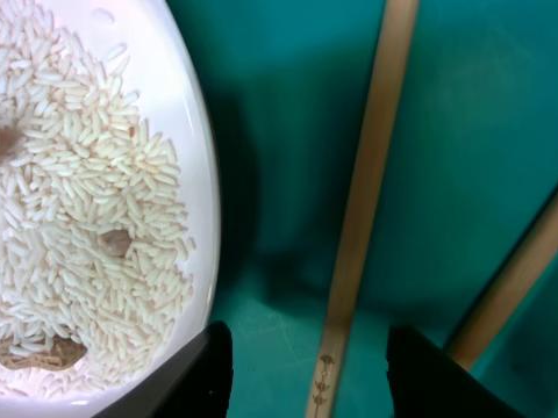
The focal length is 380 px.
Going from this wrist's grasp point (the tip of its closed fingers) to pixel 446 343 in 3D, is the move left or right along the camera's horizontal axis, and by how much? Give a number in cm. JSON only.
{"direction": "right", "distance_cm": 3.9}

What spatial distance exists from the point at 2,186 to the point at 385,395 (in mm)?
126

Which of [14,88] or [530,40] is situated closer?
[530,40]

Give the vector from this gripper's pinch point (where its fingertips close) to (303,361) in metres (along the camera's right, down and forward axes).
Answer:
(0.000, 0.011, 0.017)

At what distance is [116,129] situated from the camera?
105mm

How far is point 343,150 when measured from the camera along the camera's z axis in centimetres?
9.7

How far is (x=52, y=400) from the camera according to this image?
131mm

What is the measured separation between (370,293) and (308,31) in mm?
70

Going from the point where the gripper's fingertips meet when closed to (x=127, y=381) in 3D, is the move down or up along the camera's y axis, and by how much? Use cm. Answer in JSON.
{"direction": "down", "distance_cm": 1.9}

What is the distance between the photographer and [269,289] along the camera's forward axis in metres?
0.109

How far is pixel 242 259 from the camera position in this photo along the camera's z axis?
4.31 inches

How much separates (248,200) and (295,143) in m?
0.021

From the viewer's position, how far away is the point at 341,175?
3.86 inches

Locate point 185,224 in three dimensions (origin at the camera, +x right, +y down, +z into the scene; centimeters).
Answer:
(-2.5, 0.4, 10.6)

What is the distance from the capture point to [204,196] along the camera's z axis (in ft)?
0.340

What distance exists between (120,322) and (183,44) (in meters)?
0.081

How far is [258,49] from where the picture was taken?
97mm

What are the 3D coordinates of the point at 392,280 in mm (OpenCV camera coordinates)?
(31, 19, 100)

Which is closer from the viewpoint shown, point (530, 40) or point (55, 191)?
point (530, 40)

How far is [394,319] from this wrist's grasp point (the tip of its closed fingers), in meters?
0.026

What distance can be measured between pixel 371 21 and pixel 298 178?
0.140 ft

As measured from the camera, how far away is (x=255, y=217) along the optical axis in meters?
0.106

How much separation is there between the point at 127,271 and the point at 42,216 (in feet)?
0.097

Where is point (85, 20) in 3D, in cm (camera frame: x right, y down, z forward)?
(-5.1, -5.0, 10.3)
